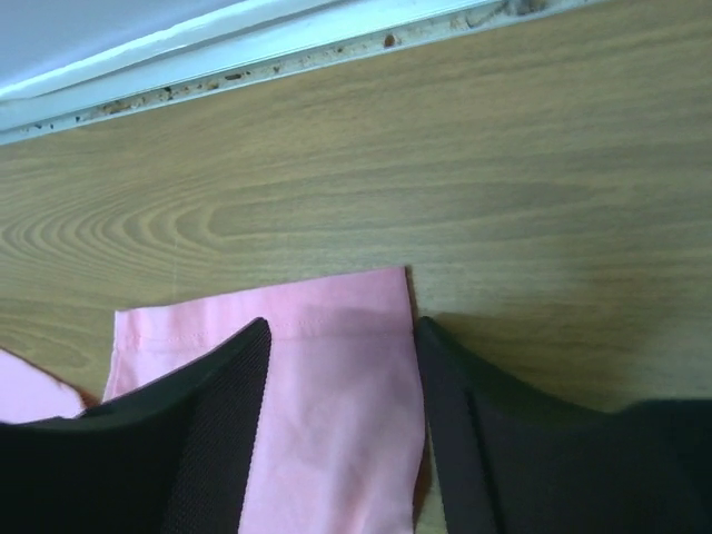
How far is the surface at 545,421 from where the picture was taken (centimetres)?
roughly 6.3cm
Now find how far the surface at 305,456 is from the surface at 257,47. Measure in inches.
roughly 7.0in
